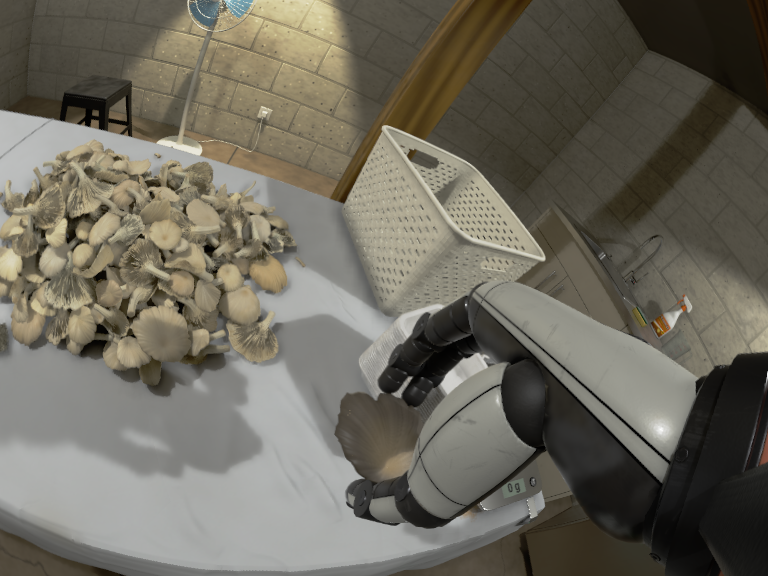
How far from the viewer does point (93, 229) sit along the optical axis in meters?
0.24

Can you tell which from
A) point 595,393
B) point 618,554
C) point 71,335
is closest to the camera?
point 595,393

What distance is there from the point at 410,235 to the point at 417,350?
10.39 inches

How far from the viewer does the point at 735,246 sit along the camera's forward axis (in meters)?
0.93

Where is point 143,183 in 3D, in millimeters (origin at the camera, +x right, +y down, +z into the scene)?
(-317, -138, 316)

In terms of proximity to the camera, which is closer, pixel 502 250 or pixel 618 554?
pixel 502 250

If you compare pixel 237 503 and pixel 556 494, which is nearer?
pixel 237 503

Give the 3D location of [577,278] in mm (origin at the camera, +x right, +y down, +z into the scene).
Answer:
(947, -47, 1348)

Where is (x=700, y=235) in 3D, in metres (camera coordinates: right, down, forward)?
(1.813, -0.301, 1.141)

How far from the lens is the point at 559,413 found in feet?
0.25

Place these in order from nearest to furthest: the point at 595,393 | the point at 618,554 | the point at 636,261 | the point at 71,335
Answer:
the point at 595,393 < the point at 71,335 < the point at 618,554 < the point at 636,261

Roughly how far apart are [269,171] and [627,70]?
9.566ft

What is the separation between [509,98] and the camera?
1851mm

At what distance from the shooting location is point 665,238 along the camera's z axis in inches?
53.38

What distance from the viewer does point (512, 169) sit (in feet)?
7.64

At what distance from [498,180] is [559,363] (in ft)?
8.71

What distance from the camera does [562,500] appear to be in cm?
140.3

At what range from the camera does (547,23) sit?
4.549 ft

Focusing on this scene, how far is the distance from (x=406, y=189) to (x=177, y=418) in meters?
0.43

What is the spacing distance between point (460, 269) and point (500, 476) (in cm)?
38.7

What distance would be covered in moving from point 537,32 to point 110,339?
2513 mm

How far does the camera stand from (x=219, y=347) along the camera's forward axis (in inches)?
12.62

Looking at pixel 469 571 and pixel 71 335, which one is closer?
pixel 71 335
